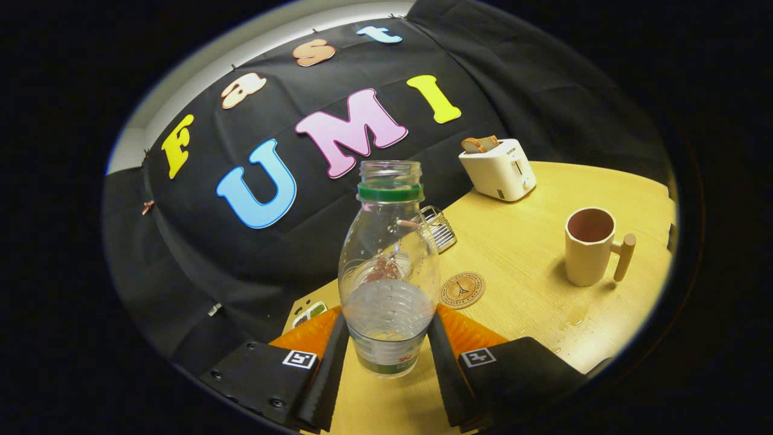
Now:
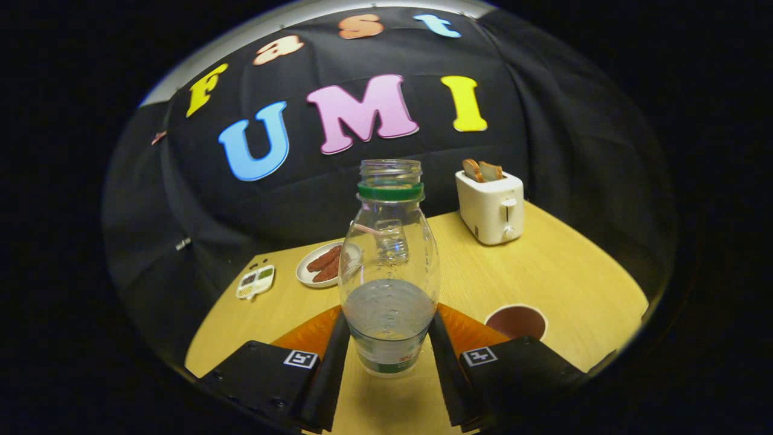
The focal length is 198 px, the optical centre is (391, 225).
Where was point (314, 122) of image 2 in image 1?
[312, 151]
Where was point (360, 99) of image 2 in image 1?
[346, 118]
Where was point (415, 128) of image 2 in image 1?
[405, 131]
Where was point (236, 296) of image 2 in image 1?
hidden
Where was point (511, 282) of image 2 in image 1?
[556, 215]
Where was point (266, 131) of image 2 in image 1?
[265, 172]
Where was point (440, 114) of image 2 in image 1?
[420, 113]
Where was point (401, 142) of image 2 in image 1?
[398, 147]
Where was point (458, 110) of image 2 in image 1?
[432, 106]
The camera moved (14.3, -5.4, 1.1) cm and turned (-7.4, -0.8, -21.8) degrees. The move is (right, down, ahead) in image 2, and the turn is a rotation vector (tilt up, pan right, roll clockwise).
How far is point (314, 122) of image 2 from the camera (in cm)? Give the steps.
Match in image 1: (312, 151)
Lens distortion: too large to triangulate
Depth by eye ≈ 56.8 cm
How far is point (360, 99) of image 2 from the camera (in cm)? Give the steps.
Match in image 1: (346, 118)
Lens distortion: too large to triangulate
Depth by eye ≈ 55.3 cm
